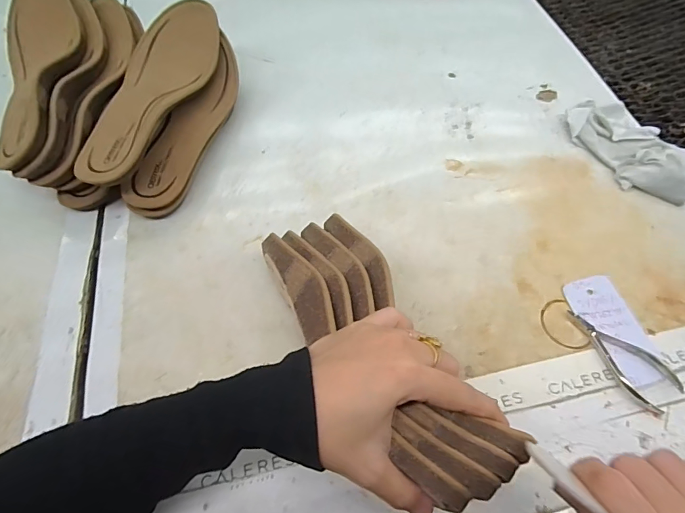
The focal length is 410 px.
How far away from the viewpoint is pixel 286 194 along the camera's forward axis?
0.45 meters

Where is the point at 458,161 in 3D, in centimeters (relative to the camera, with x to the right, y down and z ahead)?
(13.6, -11.1, 47.7)

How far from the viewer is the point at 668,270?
0.41 meters

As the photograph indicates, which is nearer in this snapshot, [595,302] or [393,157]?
[595,302]

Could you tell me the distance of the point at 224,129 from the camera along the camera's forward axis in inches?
18.90

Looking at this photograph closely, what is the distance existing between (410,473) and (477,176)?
1.111 feet

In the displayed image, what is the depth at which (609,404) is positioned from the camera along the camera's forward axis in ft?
1.13

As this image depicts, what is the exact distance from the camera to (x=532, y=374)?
0.35 metres

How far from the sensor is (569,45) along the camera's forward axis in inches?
23.70

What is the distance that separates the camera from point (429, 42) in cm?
58.6

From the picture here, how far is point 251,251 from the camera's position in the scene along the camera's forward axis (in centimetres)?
41.4

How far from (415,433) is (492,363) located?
147 mm

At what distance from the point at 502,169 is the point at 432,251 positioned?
14.9 cm

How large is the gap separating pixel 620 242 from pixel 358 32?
0.45 m

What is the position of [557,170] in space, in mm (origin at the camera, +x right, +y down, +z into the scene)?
(252, -101, 476)

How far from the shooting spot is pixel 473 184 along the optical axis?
1.514ft

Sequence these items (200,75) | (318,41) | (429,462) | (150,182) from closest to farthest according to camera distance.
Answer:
1. (429,462)
2. (150,182)
3. (200,75)
4. (318,41)

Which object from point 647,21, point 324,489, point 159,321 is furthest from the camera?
point 647,21

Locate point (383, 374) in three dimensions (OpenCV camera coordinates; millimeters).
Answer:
(23, 66, 232)

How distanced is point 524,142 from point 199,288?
0.41 metres

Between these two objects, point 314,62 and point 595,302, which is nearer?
point 595,302

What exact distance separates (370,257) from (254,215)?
0.522 feet

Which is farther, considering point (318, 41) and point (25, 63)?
point (318, 41)
